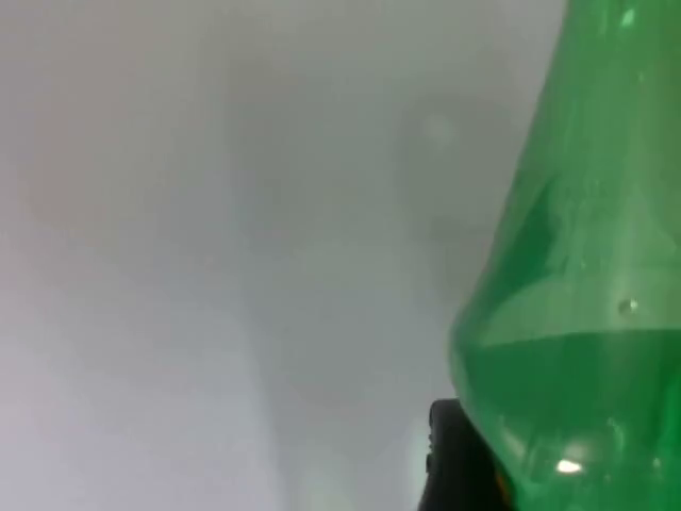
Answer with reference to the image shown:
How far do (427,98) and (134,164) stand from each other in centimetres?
6.3

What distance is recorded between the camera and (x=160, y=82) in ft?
0.423

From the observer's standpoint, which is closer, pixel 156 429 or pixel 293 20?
pixel 293 20

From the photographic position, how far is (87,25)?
12.2 centimetres

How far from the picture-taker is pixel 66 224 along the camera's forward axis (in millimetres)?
136

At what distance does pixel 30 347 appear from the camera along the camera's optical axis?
0.143 metres

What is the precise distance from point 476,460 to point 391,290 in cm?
6.9

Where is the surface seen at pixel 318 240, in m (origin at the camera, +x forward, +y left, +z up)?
(0.149, 0.006, 0.006)

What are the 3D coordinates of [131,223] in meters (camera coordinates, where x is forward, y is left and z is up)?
(0.138, 0.045, 0.009)

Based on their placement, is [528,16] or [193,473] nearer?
[528,16]

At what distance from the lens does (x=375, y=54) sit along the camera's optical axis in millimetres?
136

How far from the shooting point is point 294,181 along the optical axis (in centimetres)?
14.3

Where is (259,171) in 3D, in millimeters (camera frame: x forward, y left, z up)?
(140, 18, 20)

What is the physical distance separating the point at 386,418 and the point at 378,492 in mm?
22

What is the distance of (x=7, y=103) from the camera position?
0.124m

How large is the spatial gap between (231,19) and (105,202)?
4.5 centimetres

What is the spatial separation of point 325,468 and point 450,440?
8.0cm

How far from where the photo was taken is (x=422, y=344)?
0.165 m

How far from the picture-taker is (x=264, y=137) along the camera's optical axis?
13.8 cm
